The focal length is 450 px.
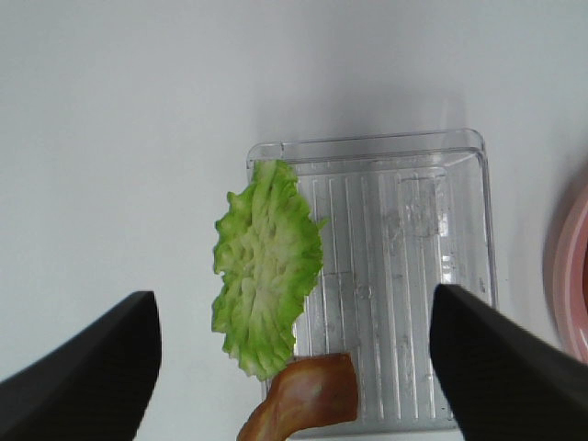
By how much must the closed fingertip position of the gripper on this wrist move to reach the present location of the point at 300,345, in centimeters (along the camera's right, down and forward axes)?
(0.6, 6.4, 17.9)

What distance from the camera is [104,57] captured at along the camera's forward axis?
0.30m

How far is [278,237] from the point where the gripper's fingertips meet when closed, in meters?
0.15

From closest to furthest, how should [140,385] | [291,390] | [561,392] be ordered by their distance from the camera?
[561,392] → [140,385] → [291,390]

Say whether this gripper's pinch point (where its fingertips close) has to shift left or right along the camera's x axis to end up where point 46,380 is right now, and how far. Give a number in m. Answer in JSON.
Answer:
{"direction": "left", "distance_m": 0.041}

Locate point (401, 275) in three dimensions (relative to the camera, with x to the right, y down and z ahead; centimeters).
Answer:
(7.2, 4.9, 29.9)

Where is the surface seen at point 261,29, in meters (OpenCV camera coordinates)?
(-0.021, -0.114, 0.304)

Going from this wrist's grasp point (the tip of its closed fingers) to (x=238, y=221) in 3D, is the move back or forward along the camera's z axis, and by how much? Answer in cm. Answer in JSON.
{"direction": "forward", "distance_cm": 9.7}

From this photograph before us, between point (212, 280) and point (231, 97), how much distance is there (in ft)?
0.40

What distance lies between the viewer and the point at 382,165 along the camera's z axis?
0.30m

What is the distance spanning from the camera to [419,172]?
0.30 m

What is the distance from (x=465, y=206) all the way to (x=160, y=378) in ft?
0.76

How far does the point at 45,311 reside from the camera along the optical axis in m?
0.30

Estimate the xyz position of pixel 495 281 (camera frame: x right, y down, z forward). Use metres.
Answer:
(0.133, 0.053, 0.299)

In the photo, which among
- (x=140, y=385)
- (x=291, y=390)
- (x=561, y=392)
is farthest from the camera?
(x=291, y=390)

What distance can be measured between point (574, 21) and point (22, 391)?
0.35 metres

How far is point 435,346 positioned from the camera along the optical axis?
11.8 centimetres

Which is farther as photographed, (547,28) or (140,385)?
(547,28)

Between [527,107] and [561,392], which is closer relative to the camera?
[561,392]

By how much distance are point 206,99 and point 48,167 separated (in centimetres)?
11.4

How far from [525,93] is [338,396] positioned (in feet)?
0.76

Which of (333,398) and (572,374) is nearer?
(572,374)

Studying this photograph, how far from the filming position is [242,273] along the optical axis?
0.22 m

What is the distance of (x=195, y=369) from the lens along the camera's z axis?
0.985ft

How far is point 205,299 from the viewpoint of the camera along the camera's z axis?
0.987ft

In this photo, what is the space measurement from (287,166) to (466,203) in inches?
5.02

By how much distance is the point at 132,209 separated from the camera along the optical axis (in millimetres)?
302
